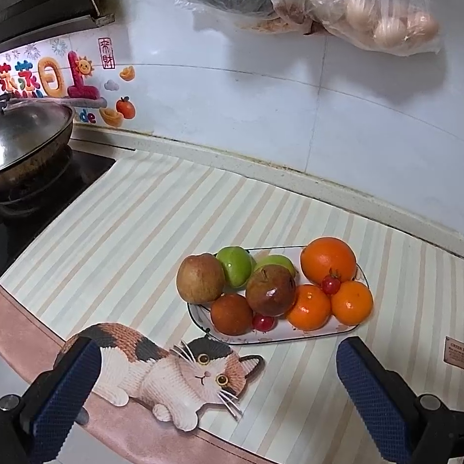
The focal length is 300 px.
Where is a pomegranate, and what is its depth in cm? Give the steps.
Position in the image: (270, 290)
Edges: (266, 315), (276, 263)
Span in pixels = √((276 − 266)² + (315 − 263)²) = 53 px
True span ≈ 6.7 cm
Depth = focal length × true span ÷ span in pixels = 300 × 6.7 ÷ 53 = 37.9 cm
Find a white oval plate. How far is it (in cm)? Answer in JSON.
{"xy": [287, 333], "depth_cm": 40.1}
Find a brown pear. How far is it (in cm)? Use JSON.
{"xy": [199, 278], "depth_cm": 38.1}
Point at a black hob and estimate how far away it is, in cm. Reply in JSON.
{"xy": [19, 214], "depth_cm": 58.6}
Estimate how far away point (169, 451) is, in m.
0.32
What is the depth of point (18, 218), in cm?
58.7
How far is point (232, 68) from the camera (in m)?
0.48
